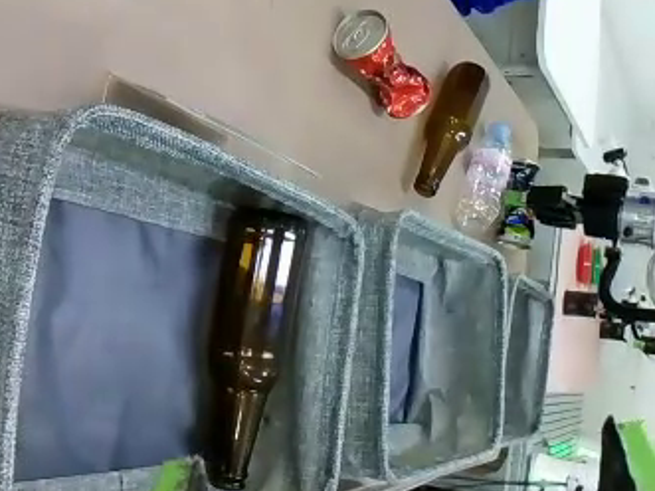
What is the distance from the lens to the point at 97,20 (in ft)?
1.28

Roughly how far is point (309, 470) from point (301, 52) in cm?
33.0

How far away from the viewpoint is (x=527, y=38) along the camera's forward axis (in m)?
1.37

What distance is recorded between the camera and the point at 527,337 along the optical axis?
1086 mm

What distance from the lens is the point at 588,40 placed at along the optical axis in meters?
1.73

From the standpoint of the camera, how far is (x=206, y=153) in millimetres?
366

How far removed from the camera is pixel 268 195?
447 millimetres

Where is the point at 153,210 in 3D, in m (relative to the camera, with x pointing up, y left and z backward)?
(0.022, 0.107, -0.433)

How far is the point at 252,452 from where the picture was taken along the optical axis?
1.701ft

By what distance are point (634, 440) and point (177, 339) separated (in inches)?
14.77

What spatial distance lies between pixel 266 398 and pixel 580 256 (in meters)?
2.04

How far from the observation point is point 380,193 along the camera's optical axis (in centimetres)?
71.4

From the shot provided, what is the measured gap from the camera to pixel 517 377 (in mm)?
1081

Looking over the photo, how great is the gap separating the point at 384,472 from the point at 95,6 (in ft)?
1.23

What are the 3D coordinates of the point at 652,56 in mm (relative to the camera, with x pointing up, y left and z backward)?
(822, -1374, -2782)

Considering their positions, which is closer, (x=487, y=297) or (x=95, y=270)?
(x=95, y=270)

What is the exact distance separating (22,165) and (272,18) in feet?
0.98

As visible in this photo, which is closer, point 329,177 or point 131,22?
point 131,22

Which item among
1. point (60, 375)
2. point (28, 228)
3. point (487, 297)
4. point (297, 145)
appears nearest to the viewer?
point (28, 228)

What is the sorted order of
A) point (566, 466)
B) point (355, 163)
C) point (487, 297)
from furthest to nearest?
point (566, 466) > point (487, 297) > point (355, 163)

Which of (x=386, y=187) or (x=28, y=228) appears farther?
(x=386, y=187)

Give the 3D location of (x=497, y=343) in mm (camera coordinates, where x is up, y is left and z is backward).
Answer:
(-107, -187, -769)

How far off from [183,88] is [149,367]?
0.18m
